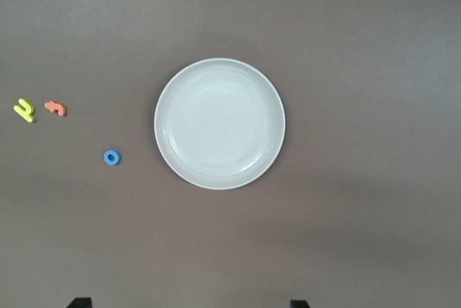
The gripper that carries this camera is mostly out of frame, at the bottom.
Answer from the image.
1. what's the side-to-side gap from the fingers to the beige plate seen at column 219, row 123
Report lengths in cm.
Roughly 2.0 centimetres to the right.
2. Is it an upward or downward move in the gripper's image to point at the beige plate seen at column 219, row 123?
Should be up.
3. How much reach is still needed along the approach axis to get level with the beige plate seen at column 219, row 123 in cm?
That'd be 38.0 centimetres.
